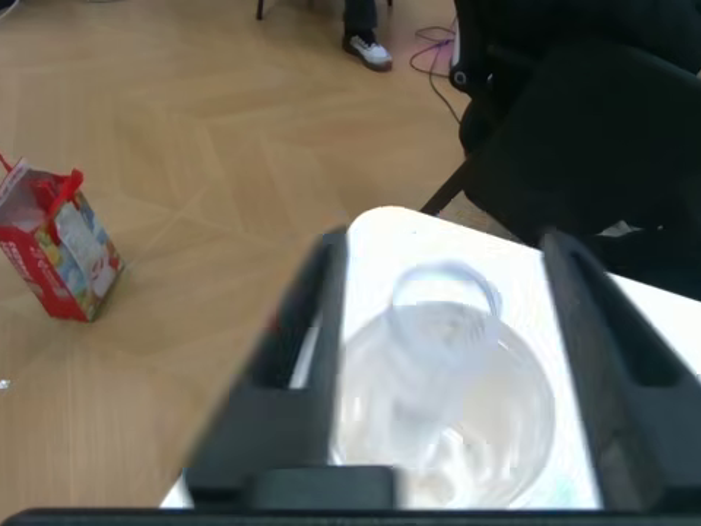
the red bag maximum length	35 cm.
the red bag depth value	89 cm.
